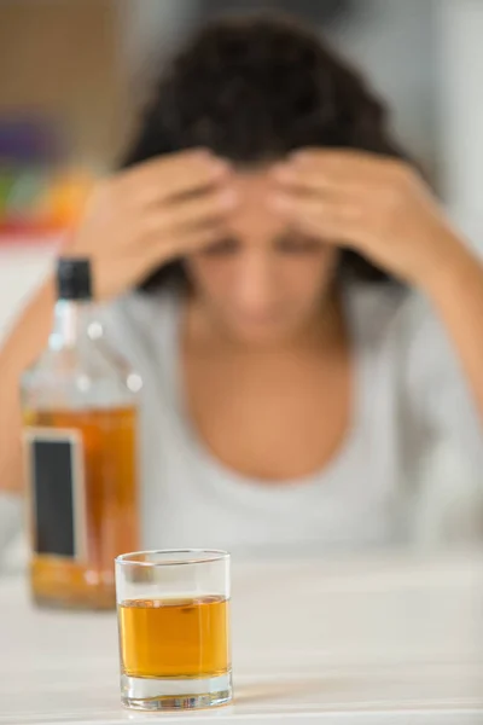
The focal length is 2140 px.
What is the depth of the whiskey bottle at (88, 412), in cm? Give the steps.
Edges: (79, 258), (79, 608)
True size ≈ 26.4 cm
Apparent size = 608 - 258 = 350 px
Depth = focal length · true size / apparent size = 2140 · 26.4 / 350 = 161.4 cm
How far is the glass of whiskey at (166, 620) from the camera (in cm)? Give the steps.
Edges: (173, 549), (173, 709)
True size ≈ 9.8 cm
Apparent size = 709 - 549 = 160 px
Depth = focal length · true size / apparent size = 2140 · 9.8 / 160 = 131.1 cm
